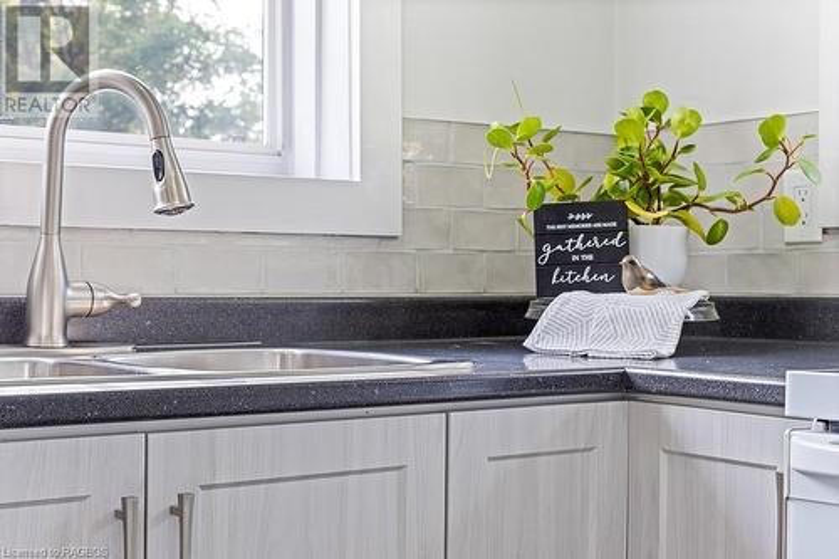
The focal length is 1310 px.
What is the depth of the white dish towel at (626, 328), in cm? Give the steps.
Edges: (523, 346), (707, 294)
Physical size ≈ 30.9 cm
Apparent size = sqrt((707 - 523)^2 + (346 - 294)^2) = 191 px
Distance from the camera = focal length * physical size / apparent size = 1310 * 30.9 / 191 = 211.9 cm
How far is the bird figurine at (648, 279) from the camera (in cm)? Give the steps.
Edges: (626, 255), (677, 292)
Physical size ≈ 10.8 cm
Apparent size = sqrt((677 - 626)^2 + (292 - 255)^2) = 63 px
Distance from the camera = focal length * physical size / apparent size = 1310 * 10.8 / 63 = 224.6 cm
